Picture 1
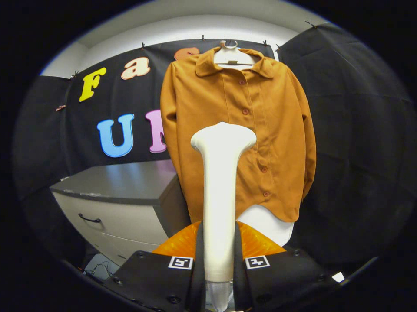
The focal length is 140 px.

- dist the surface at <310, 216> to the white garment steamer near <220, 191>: 95.6 cm
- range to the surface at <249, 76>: 34.4 cm
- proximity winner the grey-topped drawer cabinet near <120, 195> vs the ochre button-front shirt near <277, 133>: the grey-topped drawer cabinet
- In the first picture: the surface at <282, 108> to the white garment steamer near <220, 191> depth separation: 23.0 cm
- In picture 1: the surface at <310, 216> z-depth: 67.9 cm
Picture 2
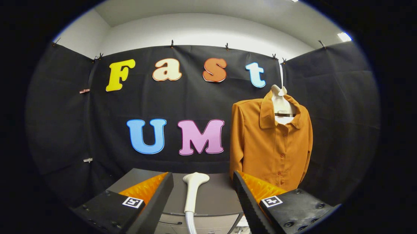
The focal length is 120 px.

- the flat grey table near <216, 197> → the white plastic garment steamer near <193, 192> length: 9.7 cm
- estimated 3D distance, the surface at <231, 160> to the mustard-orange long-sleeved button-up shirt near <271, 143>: 17.7 cm
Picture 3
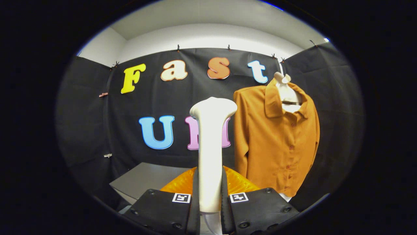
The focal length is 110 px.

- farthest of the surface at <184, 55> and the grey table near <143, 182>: the surface at <184, 55>
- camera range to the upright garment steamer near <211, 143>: 12.9 cm
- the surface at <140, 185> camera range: 29.1 cm
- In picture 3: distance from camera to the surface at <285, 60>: 85.3 cm
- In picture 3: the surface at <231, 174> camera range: 11.0 cm
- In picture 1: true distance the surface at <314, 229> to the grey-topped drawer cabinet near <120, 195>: 105.1 cm
